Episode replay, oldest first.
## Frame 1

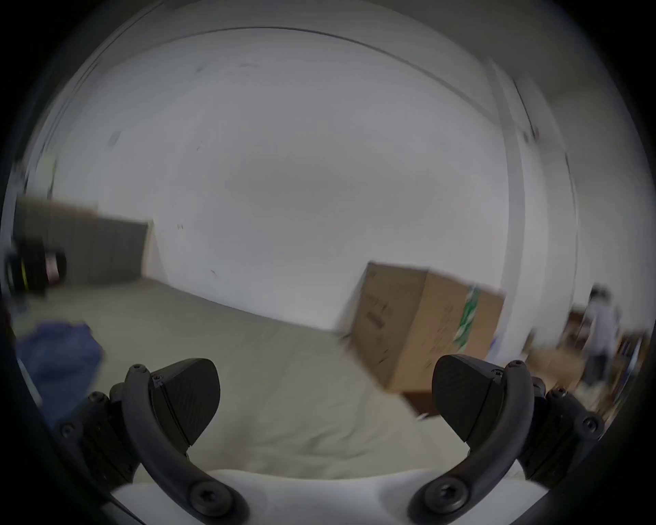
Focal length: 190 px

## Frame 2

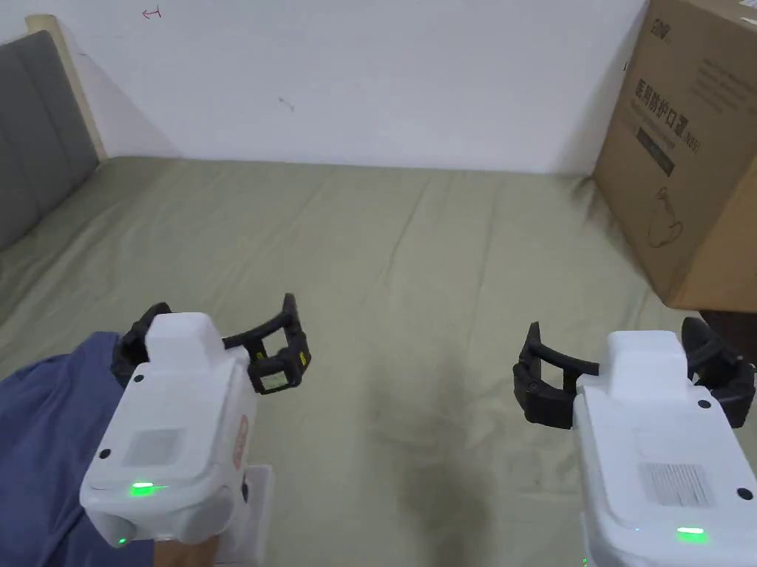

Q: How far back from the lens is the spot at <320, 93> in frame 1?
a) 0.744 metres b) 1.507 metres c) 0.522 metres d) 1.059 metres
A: d) 1.059 metres
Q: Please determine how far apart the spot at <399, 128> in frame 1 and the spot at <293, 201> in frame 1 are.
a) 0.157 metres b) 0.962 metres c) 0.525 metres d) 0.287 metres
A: b) 0.962 metres
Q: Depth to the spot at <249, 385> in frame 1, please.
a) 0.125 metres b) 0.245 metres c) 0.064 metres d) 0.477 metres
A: d) 0.477 metres
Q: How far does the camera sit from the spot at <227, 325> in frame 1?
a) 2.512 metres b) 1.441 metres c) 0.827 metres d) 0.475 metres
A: c) 0.827 metres
